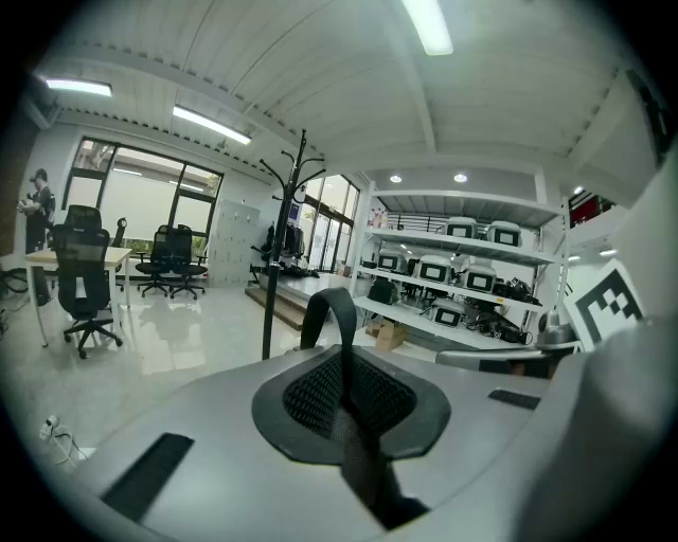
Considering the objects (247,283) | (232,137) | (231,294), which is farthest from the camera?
(247,283)

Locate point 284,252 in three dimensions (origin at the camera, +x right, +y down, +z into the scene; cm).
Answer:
(-158.7, -44.8, 420.3)

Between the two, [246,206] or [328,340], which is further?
[246,206]

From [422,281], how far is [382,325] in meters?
0.620

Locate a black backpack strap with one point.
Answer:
[326, 304]

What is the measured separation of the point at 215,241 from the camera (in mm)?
2716

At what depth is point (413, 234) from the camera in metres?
1.375

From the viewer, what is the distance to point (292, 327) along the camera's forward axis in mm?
2091

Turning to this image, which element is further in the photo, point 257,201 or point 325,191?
point 325,191

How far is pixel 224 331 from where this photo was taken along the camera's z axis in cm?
157.9

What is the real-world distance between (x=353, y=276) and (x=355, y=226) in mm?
6220

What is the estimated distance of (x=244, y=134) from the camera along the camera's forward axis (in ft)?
5.304

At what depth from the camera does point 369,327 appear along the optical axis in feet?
6.309

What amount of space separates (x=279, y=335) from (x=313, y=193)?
16.330 feet

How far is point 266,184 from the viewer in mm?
3705

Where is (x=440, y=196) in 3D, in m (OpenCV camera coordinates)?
(0.912, -0.678, 1.276)

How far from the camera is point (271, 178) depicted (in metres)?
3.697

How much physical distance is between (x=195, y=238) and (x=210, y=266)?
885 mm
